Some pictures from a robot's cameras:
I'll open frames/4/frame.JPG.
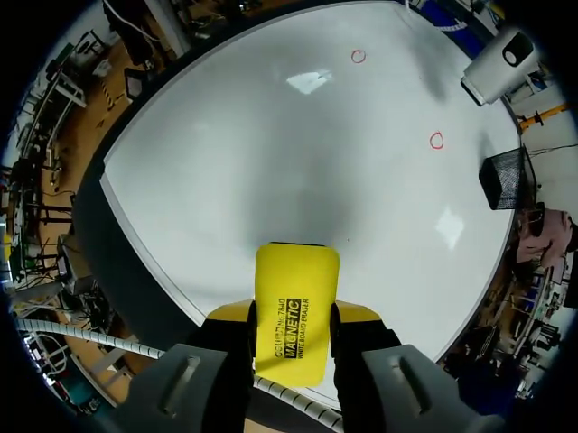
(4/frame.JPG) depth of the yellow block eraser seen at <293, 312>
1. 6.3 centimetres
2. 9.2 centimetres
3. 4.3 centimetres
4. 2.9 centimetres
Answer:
2
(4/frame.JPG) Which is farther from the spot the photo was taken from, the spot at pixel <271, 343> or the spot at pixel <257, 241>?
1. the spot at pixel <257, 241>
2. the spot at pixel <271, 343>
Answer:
1
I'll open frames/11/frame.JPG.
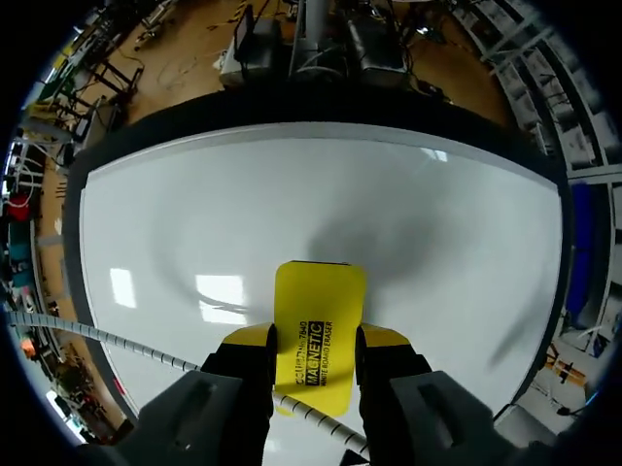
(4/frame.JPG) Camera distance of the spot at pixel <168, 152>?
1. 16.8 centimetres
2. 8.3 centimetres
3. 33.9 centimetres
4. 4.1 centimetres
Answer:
1
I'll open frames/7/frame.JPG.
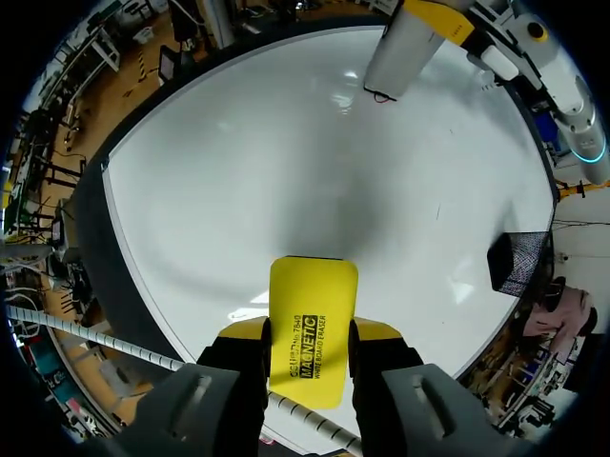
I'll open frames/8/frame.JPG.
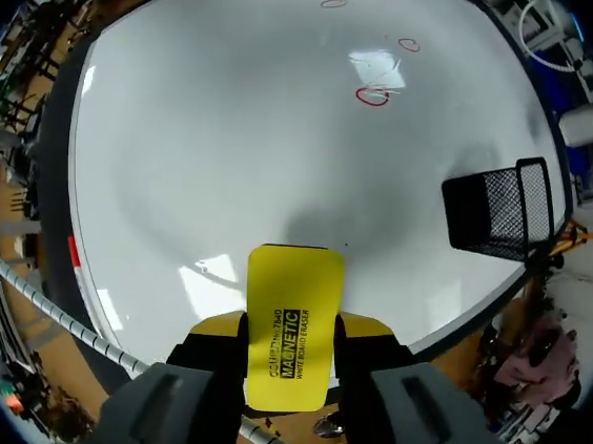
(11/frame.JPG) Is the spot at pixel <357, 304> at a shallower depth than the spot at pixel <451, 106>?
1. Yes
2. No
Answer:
1
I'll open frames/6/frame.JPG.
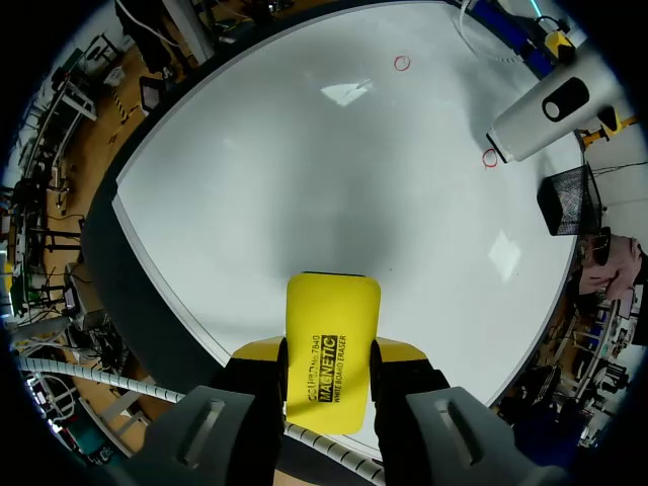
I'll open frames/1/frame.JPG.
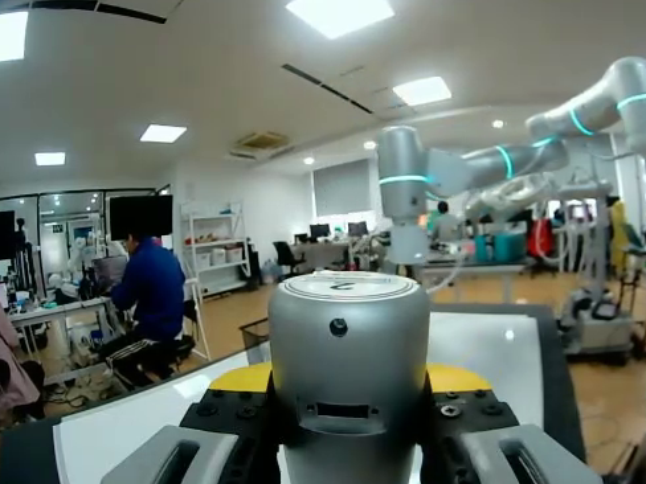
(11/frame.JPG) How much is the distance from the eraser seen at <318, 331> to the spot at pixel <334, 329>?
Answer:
0.8 centimetres
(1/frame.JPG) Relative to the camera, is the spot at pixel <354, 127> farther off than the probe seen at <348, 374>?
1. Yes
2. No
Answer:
1
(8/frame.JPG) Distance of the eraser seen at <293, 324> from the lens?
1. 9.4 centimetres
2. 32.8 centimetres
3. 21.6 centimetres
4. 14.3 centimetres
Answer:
1
